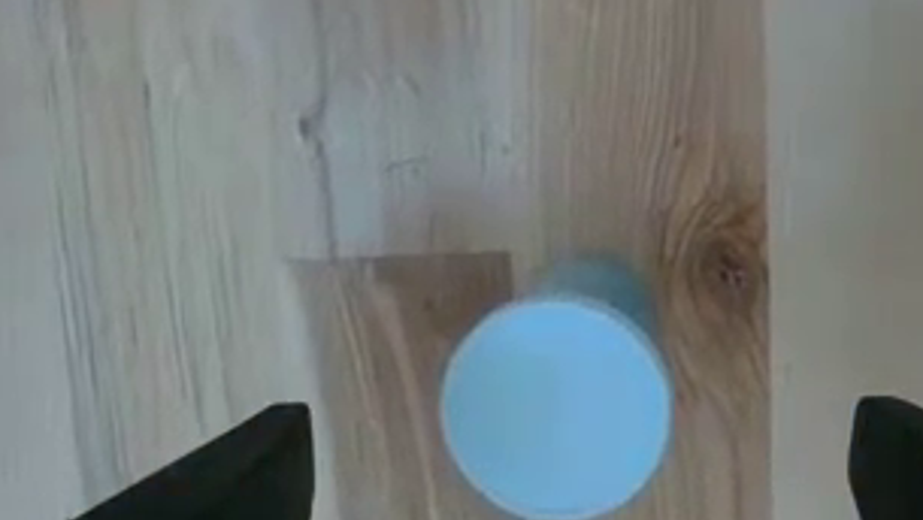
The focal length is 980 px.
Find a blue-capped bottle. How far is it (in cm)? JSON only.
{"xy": [558, 409], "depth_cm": 11.1}
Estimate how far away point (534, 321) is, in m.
0.11
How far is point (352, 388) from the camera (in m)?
0.18
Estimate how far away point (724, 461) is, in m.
0.17
